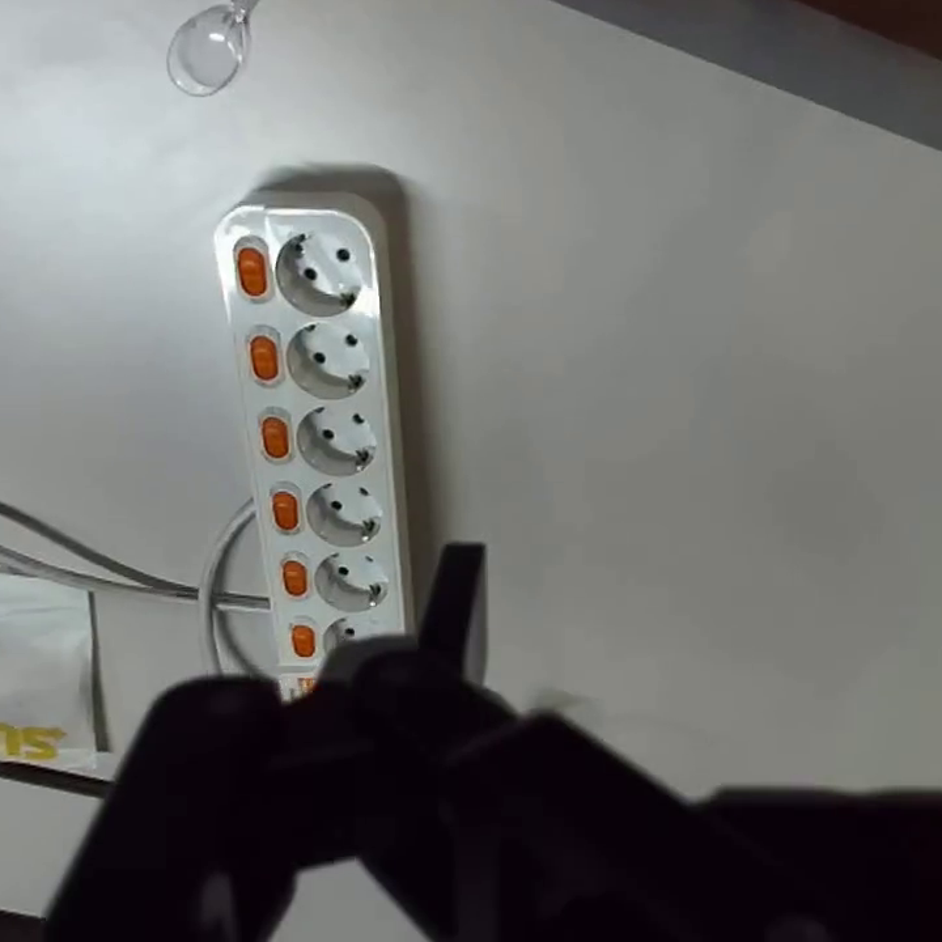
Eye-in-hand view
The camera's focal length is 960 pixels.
How far from the camera would you say the orange switches at x=275, y=438 is? Answer: Looking through the camera, the orange switches at x=275, y=438 is about 478 mm away.
So how far away from us is the power strip at x=309, y=476 in this picture? Answer: Relative to the camera, the power strip at x=309, y=476 sits at a depth of 489 mm.
I'm about to grab the power strip at x=309, y=476. How wide is it? Answer: A gripper closing on the power strip at x=309, y=476 needs an opening of about 76 mm.
The orange switches at x=275, y=438 from the power strip at x=309, y=476, distance? Answer: The 3D distance between the orange switches at x=275, y=438 and the power strip at x=309, y=476 comes to 26 mm.
